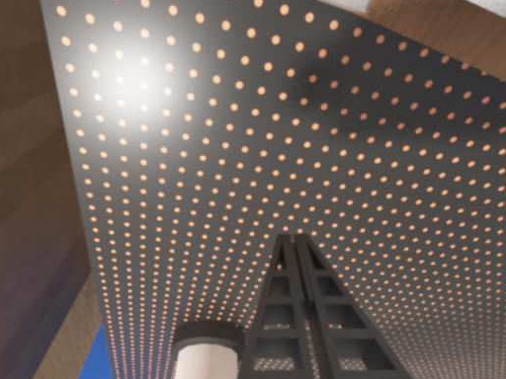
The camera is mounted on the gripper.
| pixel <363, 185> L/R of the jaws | right |
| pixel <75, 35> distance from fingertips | 137 millimetres |
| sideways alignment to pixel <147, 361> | left by 157 millimetres |
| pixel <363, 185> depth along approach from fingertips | 75 millimetres |
